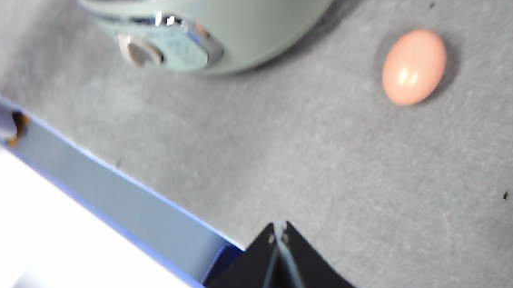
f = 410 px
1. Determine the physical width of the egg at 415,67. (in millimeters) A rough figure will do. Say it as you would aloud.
Forty-four millimetres.
